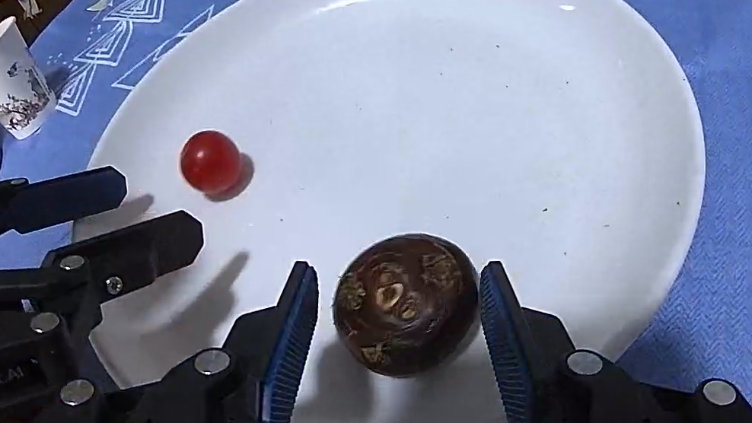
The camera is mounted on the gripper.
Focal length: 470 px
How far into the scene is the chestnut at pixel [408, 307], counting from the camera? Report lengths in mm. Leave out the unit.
122
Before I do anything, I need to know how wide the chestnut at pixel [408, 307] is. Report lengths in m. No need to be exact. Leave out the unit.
0.04
